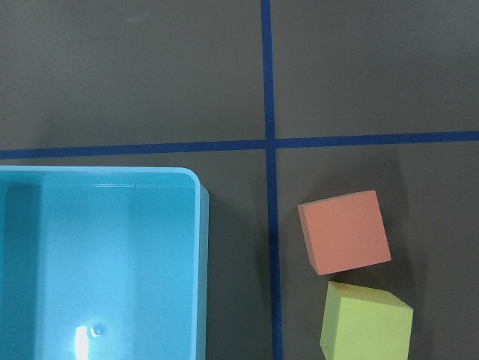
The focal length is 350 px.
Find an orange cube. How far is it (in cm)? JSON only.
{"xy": [343, 228], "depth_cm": 29.5}
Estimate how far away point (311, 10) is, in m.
0.36
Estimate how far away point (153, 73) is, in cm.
37.0
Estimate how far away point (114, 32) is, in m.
0.38
